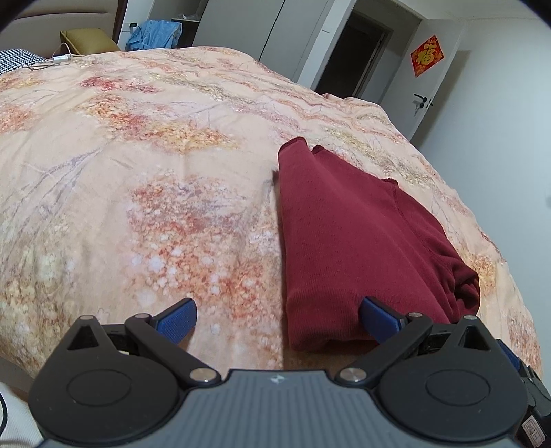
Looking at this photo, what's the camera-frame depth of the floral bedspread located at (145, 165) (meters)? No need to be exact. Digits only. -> 0.23
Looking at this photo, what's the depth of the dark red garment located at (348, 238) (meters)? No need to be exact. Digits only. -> 0.18
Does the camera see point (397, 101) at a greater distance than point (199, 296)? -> yes
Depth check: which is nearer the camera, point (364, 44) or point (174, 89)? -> point (174, 89)
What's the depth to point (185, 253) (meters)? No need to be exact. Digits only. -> 0.18
